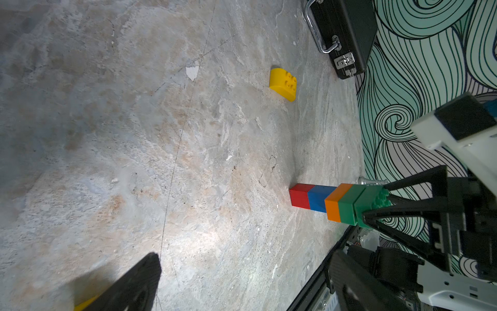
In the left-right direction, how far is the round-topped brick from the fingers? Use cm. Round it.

Estimate: 7 centimetres to the right.

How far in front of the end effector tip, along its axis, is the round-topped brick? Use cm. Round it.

Roughly 26 centimetres ahead of the tips.

